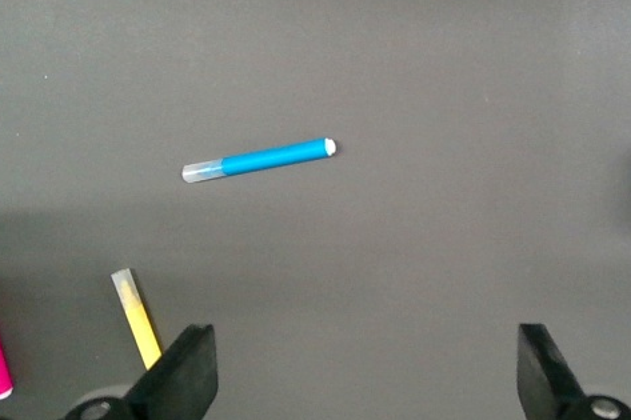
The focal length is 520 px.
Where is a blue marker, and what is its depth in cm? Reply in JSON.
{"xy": [320, 148], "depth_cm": 43.5}
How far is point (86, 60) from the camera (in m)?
0.435
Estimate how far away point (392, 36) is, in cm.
43.3
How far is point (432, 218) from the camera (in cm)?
45.8
